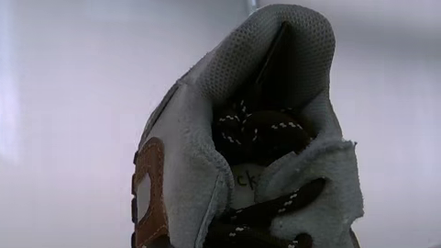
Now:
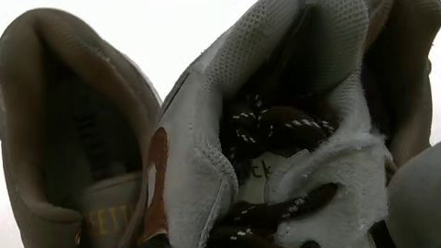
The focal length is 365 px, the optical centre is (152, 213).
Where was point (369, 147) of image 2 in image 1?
moved
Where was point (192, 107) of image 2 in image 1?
moved
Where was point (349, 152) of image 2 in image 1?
moved
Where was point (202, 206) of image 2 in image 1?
moved
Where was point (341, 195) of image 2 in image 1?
moved
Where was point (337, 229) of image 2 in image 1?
moved
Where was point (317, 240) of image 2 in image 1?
moved
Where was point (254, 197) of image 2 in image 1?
moved
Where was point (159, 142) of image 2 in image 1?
on the gripper
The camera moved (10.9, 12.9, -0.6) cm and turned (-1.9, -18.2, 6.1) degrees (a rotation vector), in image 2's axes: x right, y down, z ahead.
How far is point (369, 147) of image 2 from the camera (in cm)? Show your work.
Same point in image 1: it moved, so can't triangulate
Depth by eye ≈ 8.8 cm
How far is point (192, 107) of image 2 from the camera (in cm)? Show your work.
Same point in image 1: it moved, so can't triangulate
Depth by eye ≈ 9.1 cm
